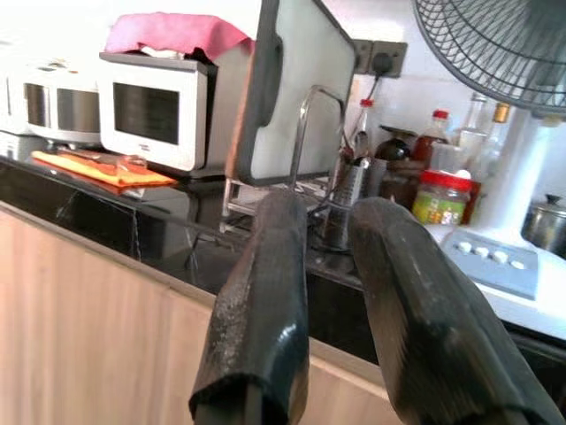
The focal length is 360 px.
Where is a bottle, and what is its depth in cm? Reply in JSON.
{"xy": [435, 135], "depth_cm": 73.0}
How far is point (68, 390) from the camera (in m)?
0.768
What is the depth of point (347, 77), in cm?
72.3
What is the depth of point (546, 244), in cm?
58.4
